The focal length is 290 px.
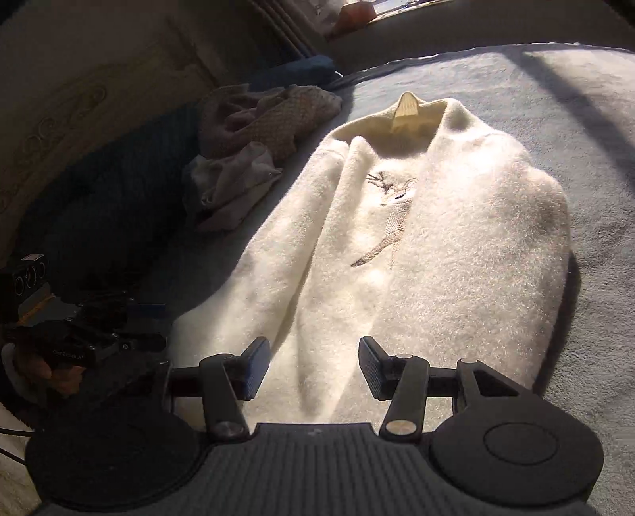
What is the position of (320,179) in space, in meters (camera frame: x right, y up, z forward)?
(0.008, 0.131, 0.404)

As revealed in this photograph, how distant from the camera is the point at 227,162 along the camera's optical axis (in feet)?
1.99

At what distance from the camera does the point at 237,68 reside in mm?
1330

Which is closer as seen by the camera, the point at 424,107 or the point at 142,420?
the point at 142,420

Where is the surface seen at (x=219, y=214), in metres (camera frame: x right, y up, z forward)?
(-0.199, 0.120, 0.587)

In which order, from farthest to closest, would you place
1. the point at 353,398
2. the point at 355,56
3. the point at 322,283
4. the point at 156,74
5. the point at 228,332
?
the point at 355,56
the point at 156,74
the point at 228,332
the point at 322,283
the point at 353,398

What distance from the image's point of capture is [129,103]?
101.8 cm

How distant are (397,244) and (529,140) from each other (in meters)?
0.25

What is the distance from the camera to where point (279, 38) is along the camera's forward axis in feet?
4.14

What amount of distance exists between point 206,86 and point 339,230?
143.6 cm

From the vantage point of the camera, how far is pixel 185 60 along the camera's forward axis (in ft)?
3.77

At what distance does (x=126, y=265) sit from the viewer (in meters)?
0.71

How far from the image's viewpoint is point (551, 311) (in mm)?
165

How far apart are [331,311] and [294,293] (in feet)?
0.21

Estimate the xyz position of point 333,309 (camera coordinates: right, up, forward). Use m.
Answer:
(0.019, -0.036, 0.293)

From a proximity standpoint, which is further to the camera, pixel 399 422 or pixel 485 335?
pixel 485 335

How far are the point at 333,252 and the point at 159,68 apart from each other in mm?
1480

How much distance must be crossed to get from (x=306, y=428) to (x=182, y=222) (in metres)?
0.83

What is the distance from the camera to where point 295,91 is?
0.61 meters

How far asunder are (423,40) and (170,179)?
1394mm

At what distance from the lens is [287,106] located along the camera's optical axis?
0.60 m

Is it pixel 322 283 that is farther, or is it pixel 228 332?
pixel 228 332

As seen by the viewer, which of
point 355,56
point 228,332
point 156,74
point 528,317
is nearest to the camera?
point 528,317
